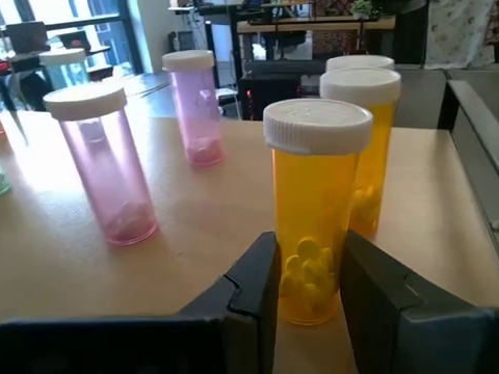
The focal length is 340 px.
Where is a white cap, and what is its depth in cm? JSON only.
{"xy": [313, 126], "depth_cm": 7.4}
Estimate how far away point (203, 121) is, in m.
0.19
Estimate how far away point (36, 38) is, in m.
2.28
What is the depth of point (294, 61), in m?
2.91
